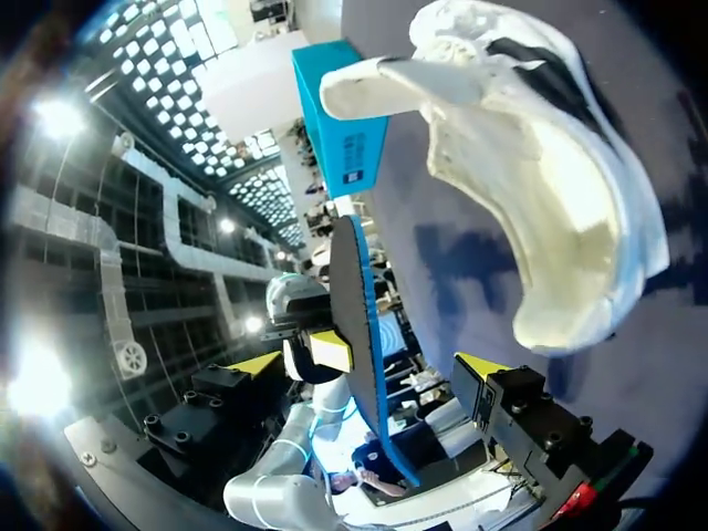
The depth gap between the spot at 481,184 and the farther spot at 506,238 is 4.5 inches.
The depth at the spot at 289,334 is 8.9 inches.
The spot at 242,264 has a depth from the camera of 270.1 inches.
